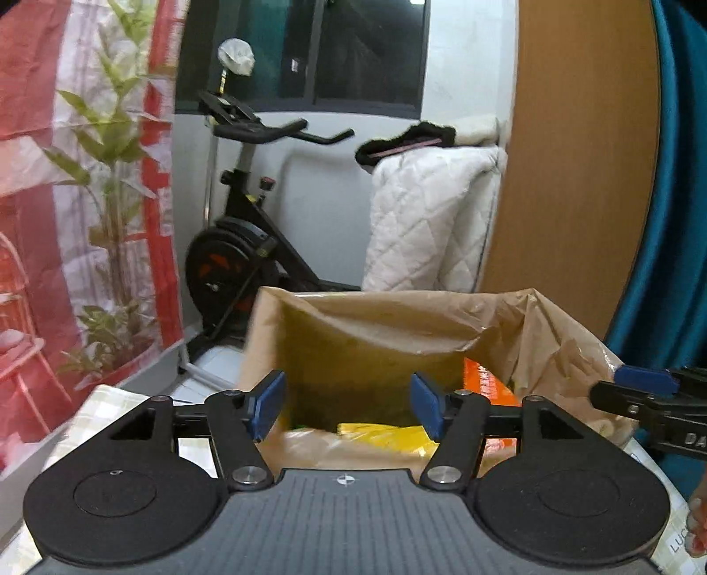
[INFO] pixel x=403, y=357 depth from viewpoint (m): 0.331
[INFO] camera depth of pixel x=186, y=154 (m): 1.141
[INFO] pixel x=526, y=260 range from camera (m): 0.609
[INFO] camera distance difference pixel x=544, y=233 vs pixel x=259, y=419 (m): 0.486
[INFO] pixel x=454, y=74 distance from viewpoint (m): 1.101
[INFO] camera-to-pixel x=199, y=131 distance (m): 1.154
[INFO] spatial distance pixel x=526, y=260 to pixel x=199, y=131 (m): 1.276
